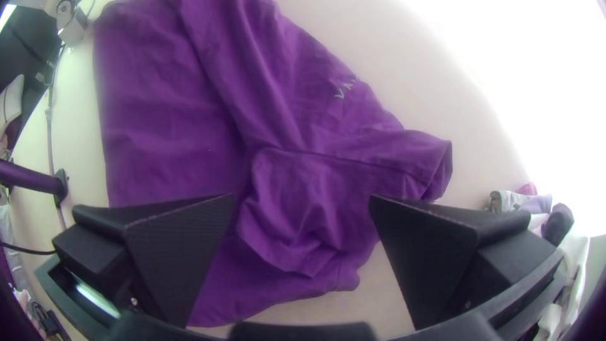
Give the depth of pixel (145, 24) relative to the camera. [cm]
approximately 22.6 cm
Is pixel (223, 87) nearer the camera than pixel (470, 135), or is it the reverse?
pixel (223, 87)
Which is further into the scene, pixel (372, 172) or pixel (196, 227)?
pixel (372, 172)
